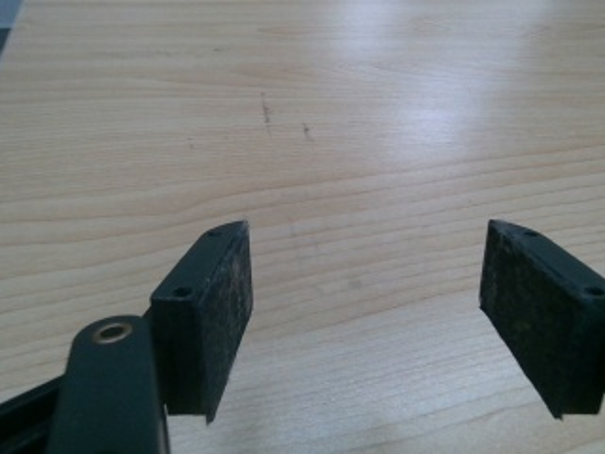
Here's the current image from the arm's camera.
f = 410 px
Input: Could you figure out which of the spot at pixel (477, 33) and the table at (452, 104) is farther away?
Output: the spot at pixel (477, 33)
Input: Could you figure out which of the spot at pixel (494, 203) and the spot at pixel (101, 313) is farther away?
Output: the spot at pixel (494, 203)
Input: Could you figure out which of the spot at pixel (82, 324) and the spot at pixel (180, 205) is farther away?
Output: the spot at pixel (180, 205)
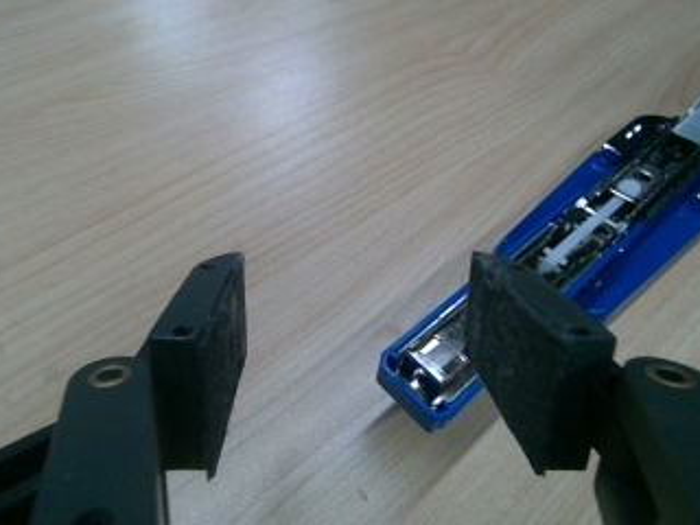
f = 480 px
Input: Could you figure out which of the spot at pixel (316, 230) and the stapler at (585, 252) is farther away?
Output: the spot at pixel (316, 230)
Input: Could you figure out which of the spot at pixel (622, 171) and the spot at pixel (541, 38) is farther away?
Output: the spot at pixel (541, 38)
Input: Could you figure out which of the spot at pixel (267, 370) and the spot at pixel (156, 182) is farther away?
Output: the spot at pixel (156, 182)
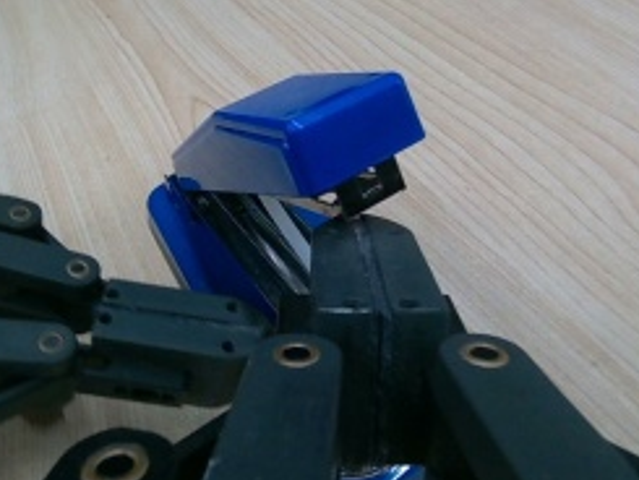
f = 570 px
Input: Could you figure out which of the spot at pixel (551, 327) and the raised lid at (306, 134) is farther away?
Output: the spot at pixel (551, 327)
Input: Could you figure out which of the spot at pixel (350, 63) and the spot at pixel (444, 194) is farther away?
Output: the spot at pixel (350, 63)
Input: Could you figure out which of the spot at pixel (249, 249) and the spot at pixel (389, 105) is farther away?
Output: the spot at pixel (249, 249)
